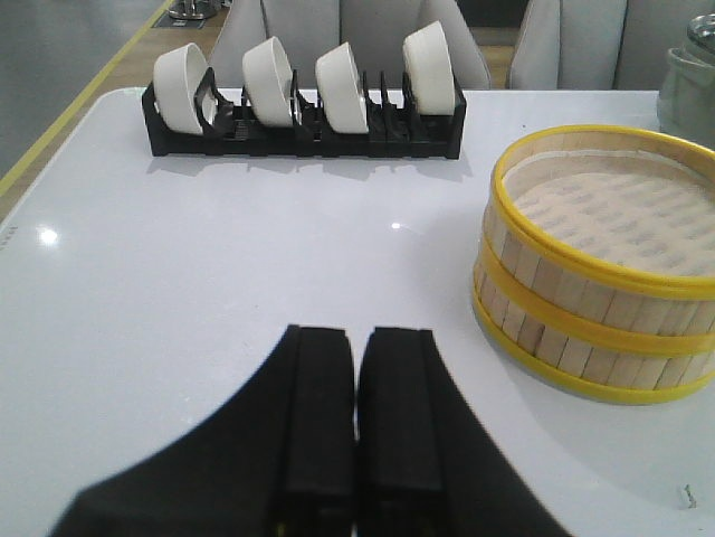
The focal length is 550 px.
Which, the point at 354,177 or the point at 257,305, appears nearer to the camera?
the point at 257,305

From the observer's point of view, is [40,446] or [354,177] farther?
[354,177]

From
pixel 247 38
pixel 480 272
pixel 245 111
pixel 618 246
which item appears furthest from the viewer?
pixel 247 38

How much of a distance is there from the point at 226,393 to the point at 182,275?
152 mm

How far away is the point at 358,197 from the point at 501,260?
0.255m

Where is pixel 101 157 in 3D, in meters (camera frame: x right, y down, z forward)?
(-0.331, -0.111, 0.709)

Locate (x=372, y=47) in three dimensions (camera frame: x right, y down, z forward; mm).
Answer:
(26, -357, 1002)

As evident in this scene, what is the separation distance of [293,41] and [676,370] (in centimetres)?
81.1

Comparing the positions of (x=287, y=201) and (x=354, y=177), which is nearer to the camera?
(x=287, y=201)

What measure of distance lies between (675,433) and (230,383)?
1.119 ft

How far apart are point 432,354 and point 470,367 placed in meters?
0.370

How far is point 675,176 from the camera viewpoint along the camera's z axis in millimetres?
503

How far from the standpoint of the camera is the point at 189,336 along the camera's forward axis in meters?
0.477

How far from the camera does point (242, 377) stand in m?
0.444

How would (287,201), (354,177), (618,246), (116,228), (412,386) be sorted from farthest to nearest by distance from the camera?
(354,177)
(287,201)
(116,228)
(618,246)
(412,386)

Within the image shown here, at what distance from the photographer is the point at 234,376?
0.444 m

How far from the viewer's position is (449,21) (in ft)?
3.110

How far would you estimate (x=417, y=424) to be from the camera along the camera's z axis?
0.085 m

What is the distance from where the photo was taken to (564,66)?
1.037 meters

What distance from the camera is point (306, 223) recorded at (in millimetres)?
612

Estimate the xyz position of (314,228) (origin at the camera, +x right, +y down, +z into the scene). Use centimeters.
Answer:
(-4.8, -1.6, 60.3)

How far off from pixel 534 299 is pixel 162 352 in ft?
1.001

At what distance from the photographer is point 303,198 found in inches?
25.60
